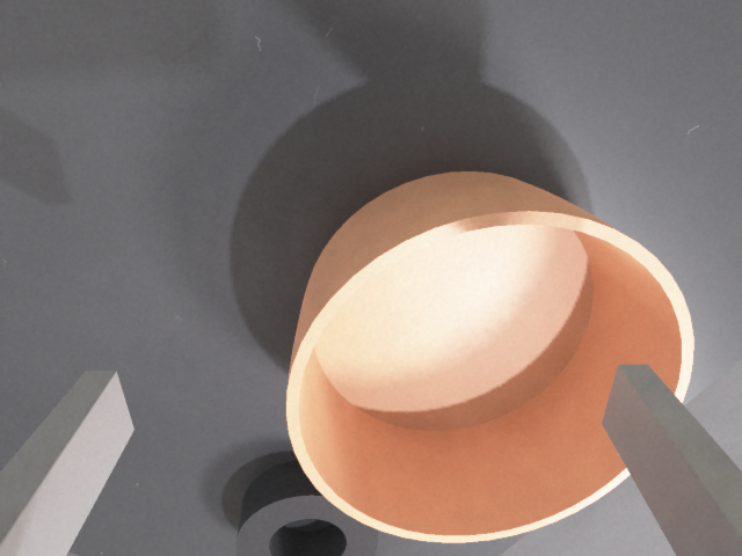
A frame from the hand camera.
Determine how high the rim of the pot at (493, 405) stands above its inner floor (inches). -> 1.8
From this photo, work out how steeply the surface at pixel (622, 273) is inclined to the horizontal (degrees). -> 86
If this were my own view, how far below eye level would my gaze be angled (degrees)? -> 63
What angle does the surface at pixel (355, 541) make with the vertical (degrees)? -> 90
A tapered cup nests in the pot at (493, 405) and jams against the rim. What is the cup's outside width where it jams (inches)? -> 4.4
